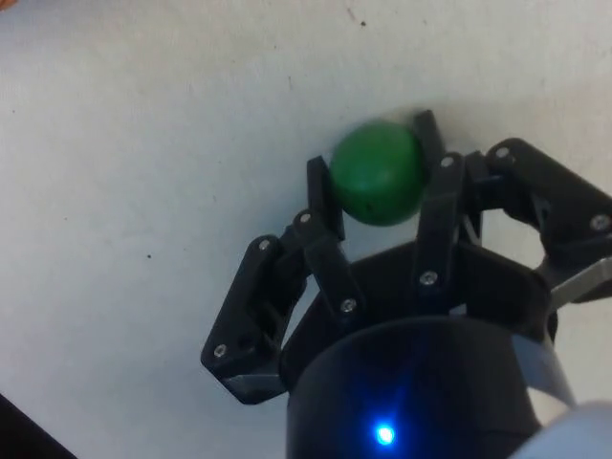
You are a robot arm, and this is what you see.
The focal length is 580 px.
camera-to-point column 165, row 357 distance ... 38.1 centimetres
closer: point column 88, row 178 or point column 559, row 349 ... Point column 88, row 178
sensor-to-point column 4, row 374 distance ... 41.3 centimetres
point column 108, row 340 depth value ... 37.7 centimetres
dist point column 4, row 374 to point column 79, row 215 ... 17.6 centimetres
